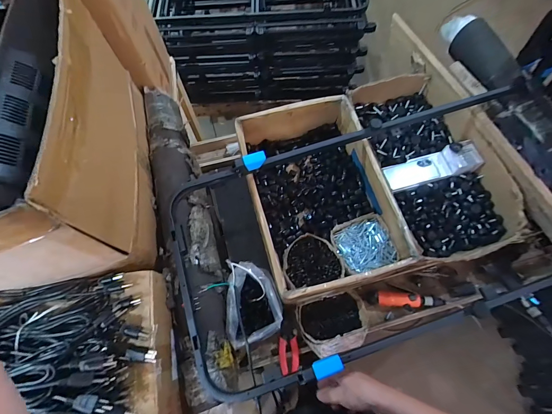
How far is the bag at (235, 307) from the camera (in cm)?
74.0
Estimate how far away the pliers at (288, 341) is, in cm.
81.4
